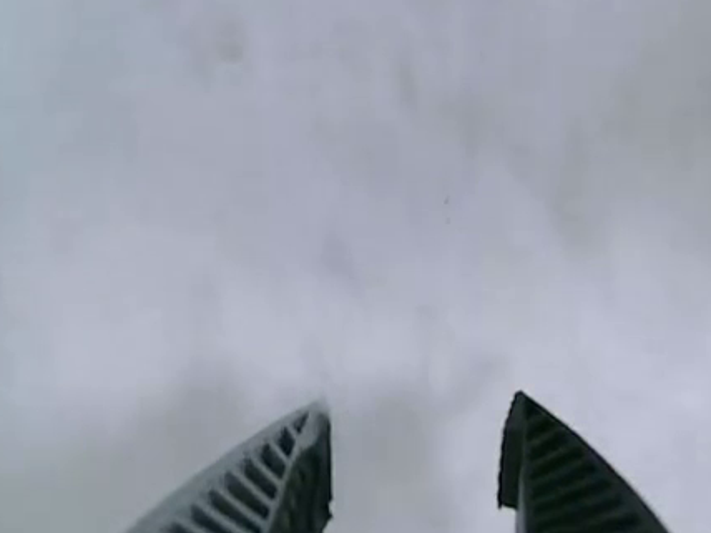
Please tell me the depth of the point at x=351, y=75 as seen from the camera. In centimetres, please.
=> 16.7
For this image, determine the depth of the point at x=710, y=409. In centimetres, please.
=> 14.5
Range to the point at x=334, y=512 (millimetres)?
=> 145
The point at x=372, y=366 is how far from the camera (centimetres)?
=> 15.1
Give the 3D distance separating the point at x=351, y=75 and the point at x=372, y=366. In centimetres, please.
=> 6.5
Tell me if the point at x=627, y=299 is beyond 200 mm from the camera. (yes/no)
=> No.
